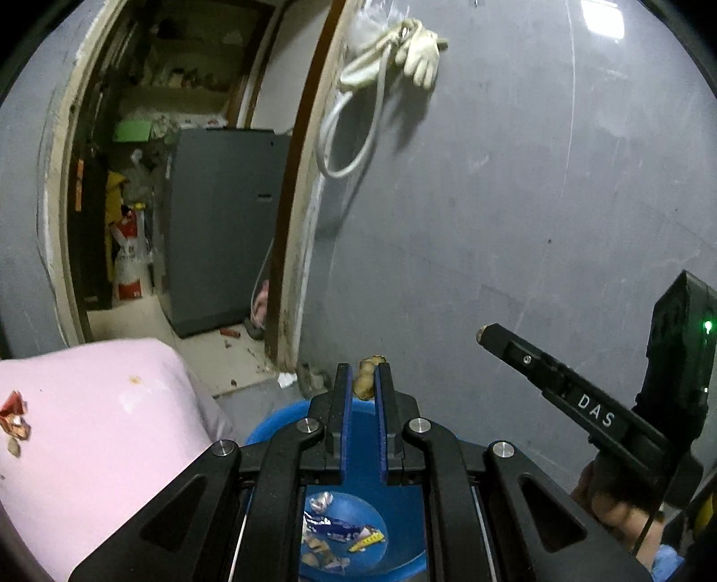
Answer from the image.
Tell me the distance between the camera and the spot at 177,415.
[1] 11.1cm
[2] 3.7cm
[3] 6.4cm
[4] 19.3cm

[4] 19.3cm

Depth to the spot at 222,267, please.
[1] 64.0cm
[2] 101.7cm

[2] 101.7cm

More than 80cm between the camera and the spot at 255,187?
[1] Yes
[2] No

[1] Yes

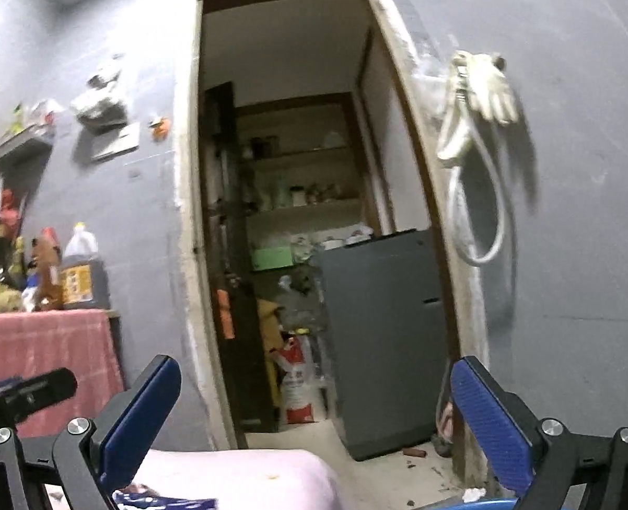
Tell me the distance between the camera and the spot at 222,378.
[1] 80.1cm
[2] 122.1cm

[1] 80.1cm

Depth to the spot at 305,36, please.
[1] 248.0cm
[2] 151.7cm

[2] 151.7cm

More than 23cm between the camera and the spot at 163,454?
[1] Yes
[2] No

[1] Yes

